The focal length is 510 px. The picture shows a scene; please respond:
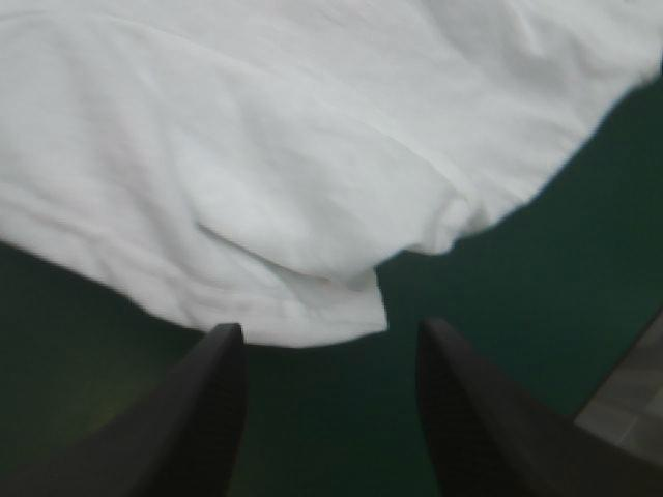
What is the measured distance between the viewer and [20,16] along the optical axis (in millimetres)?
195

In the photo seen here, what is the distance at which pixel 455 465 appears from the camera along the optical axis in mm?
92

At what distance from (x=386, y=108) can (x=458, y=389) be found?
151 mm

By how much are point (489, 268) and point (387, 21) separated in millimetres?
114

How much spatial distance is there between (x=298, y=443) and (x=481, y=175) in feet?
0.45

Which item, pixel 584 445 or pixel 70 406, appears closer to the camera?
pixel 584 445

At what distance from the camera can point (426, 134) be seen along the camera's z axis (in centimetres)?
21.9

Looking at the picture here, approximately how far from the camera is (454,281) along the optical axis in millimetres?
220

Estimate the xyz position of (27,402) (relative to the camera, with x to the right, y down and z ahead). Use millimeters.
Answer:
(-113, 68, 195)

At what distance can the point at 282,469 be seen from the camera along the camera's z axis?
21.2 cm

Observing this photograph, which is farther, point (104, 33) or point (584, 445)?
point (104, 33)

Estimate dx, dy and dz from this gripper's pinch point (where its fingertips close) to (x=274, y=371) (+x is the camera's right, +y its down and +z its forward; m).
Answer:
(-0.023, 0.029, 0.090)

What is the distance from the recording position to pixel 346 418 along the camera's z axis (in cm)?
21.4

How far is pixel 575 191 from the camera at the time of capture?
0.23 meters

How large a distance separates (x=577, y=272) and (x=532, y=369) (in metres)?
0.05

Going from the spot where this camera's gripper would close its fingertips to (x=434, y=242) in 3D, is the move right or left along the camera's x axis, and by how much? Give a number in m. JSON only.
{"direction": "right", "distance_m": 0.044}

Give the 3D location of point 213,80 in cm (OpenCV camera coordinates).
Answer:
(-4.5, -5.7, 20.4)

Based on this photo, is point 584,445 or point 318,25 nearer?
point 584,445

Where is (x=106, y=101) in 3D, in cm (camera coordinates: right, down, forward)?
(-8.4, -4.6, 19.7)

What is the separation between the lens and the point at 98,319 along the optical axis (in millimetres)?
200

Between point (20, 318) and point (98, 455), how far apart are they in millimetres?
153

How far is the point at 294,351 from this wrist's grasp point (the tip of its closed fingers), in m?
0.10

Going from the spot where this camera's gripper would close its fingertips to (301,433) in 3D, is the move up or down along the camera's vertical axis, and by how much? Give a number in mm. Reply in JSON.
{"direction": "down", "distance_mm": 55}

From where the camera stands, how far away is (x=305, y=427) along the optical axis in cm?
21.1

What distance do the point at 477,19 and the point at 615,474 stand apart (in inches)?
7.86
